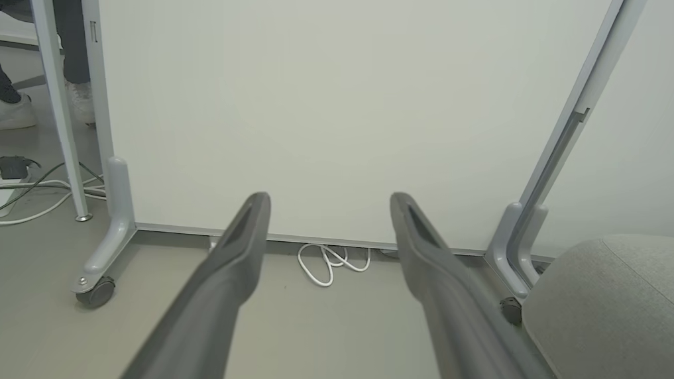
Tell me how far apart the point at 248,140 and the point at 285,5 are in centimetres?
27.3

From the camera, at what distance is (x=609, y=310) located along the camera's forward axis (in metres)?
0.457

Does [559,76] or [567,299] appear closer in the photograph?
[567,299]

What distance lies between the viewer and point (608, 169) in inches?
30.84

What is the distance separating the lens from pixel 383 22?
0.590 m

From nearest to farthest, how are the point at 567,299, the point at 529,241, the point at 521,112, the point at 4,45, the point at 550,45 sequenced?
the point at 567,299 → the point at 550,45 → the point at 521,112 → the point at 529,241 → the point at 4,45

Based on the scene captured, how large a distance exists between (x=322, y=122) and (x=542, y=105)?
1.600 feet

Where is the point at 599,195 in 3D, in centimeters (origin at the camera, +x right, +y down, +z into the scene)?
(69.5, 1.5, 82.3)

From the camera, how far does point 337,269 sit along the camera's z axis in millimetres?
845

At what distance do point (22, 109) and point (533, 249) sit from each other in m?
1.952

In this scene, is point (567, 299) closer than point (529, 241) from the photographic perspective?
Yes

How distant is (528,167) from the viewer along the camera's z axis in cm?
76.9

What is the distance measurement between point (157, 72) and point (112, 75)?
86mm

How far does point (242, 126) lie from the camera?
667 millimetres

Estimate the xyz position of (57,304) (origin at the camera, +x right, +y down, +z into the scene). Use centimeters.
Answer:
(-55.1, 22.8, 62.9)

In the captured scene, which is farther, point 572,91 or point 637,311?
point 572,91

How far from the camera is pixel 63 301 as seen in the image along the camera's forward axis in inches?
25.03

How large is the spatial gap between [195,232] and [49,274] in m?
0.306

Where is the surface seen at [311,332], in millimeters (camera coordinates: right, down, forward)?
(-52, 295, 671)

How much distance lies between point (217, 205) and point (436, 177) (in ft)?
1.700

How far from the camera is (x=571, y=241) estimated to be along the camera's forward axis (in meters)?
0.900

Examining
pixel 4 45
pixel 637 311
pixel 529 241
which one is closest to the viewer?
pixel 637 311

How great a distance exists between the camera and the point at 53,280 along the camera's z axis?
67.4cm
